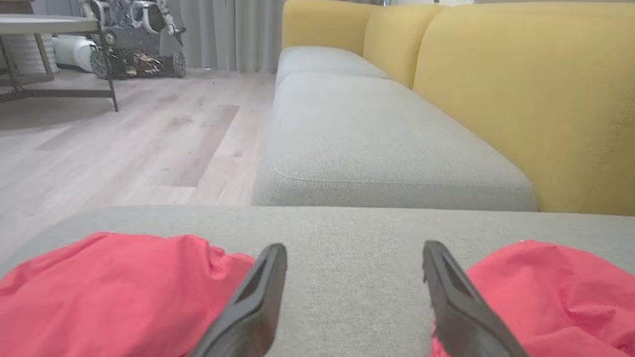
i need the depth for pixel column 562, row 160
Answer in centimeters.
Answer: 65.3
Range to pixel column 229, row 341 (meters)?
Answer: 0.068
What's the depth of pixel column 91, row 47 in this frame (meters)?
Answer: 2.917
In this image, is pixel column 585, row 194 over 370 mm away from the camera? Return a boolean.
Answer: true
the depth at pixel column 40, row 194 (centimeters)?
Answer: 119.6
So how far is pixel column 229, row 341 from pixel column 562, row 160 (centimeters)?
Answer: 77.8
